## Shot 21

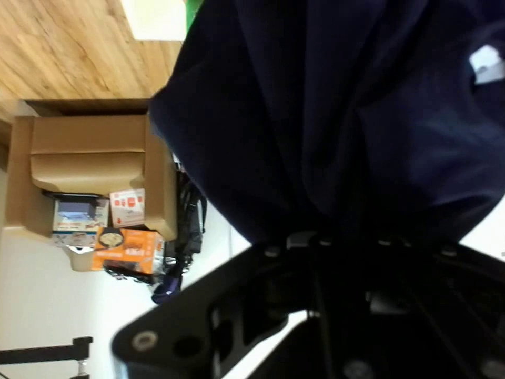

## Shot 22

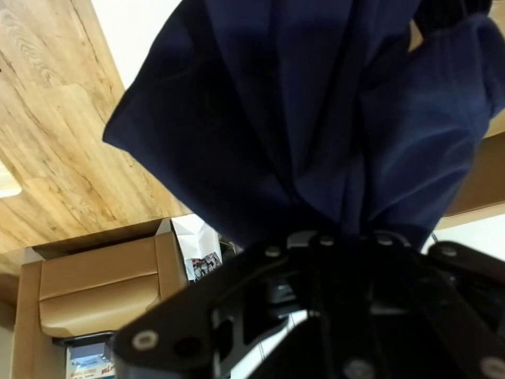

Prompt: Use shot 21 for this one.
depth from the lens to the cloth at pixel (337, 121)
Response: The estimated depth of the cloth at pixel (337, 121) from the camera is 0.4 feet.

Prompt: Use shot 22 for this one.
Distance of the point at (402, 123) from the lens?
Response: The distance between the lens and the point at (402, 123) is 0.4 feet.

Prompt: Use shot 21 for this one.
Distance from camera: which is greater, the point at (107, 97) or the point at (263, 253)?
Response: Of the point at (107, 97) and the point at (263, 253), the one sitting further away is the point at (107, 97).

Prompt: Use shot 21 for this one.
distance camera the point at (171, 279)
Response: The depth of the point at (171, 279) is 7.8 feet.

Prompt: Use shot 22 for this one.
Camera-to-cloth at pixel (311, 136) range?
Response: Along the camera's viewing axis, the cloth at pixel (311, 136) is 0.4 feet out.

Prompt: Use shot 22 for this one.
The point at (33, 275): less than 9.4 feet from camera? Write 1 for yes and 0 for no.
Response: 1

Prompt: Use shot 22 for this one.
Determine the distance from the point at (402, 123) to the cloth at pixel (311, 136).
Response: The straight-line distance between the point at (402, 123) and the cloth at pixel (311, 136) is 0.1 feet.

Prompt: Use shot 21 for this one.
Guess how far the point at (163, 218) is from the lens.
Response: From the lens, the point at (163, 218) is about 7.1 feet away.

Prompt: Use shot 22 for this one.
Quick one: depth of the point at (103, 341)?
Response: The z-distance from the camera to the point at (103, 341) is 7.4 feet.

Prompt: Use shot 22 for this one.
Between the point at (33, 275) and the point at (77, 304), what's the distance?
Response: Going straight from the point at (33, 275) to the point at (77, 304) covers 1.1 feet.

